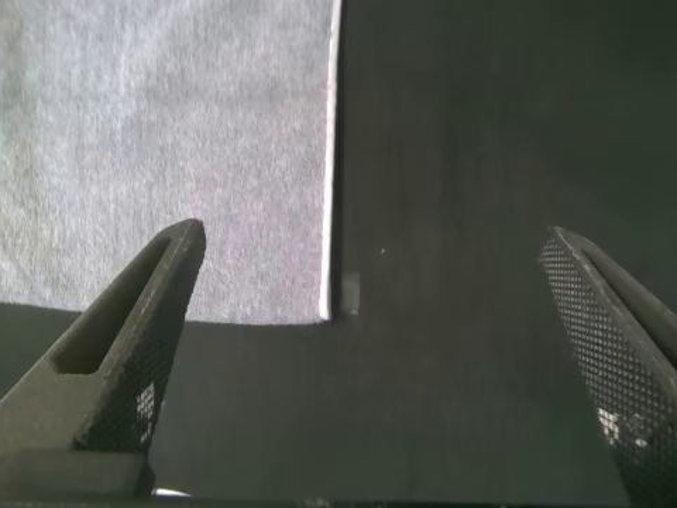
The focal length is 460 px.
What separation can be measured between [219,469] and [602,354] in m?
0.342

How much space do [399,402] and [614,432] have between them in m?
0.248

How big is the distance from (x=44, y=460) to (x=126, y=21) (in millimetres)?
381

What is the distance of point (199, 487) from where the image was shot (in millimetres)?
368

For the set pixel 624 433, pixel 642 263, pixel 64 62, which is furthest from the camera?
pixel 64 62

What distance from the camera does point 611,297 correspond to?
9.7 cm

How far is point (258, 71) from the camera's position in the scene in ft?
1.099

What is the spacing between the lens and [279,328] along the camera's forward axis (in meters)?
0.349

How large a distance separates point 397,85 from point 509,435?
0.843ft

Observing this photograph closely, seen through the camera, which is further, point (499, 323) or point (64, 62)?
point (64, 62)

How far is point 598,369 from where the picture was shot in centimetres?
10.0

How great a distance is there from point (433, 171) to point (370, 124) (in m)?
0.056

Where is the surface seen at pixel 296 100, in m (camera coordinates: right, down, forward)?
(-0.030, -0.110, 0.331)

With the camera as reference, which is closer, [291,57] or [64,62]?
[291,57]

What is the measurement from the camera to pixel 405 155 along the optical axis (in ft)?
1.063

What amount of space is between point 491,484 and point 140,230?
32.5 cm

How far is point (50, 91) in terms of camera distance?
37.4 centimetres

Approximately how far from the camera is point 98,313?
0.090m

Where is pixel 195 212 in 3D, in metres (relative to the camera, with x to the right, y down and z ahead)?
(-0.110, -0.032, 0.352)

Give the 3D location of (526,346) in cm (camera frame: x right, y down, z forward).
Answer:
(12.9, 6.3, 31.2)

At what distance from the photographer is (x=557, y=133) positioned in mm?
303

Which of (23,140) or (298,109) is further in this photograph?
(23,140)

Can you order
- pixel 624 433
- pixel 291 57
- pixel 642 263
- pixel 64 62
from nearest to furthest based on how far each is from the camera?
pixel 624 433
pixel 642 263
pixel 291 57
pixel 64 62
